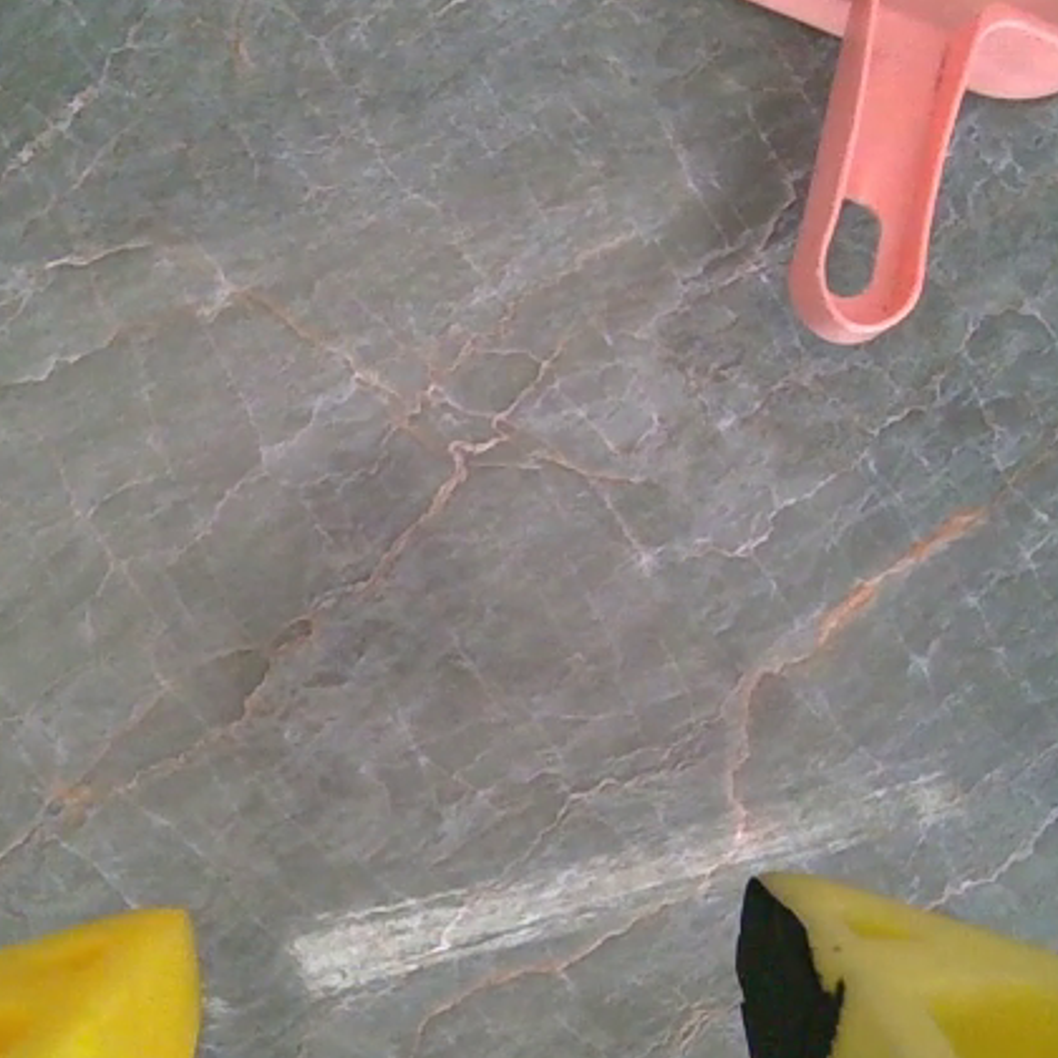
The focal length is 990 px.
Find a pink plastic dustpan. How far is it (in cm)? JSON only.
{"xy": [928, 26], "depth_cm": 21.9}
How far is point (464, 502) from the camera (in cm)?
24.0
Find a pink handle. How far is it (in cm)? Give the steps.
Pixel: (900, 76)
Opposite edges: (822, 144), (940, 169)
Span in the image = √((940 - 822)² + (169 - 144)²) = 121 px
Physical span ≈ 2.5 cm
Distance = focal length · physical span / span in the image = 990 · 2.5 / 121 = 20.5 cm
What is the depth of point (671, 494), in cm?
24.6
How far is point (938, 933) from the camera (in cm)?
7.6
